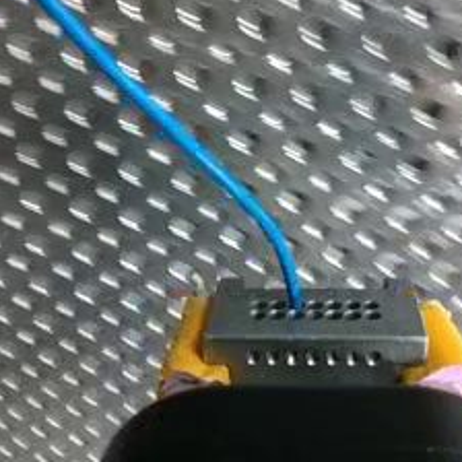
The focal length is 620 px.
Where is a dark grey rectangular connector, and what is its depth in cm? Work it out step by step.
Position in the image: (343, 343)
Edges: (207, 332), (423, 332)
Size in the image = 423 - 207 = 216 px
Actual size ≈ 4.1 cm
Distance = focal length · actual size / size in the image = 620 · 4.1 / 216 = 11.8 cm
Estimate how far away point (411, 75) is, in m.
0.20
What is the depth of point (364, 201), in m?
0.22
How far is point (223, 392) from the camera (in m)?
0.08
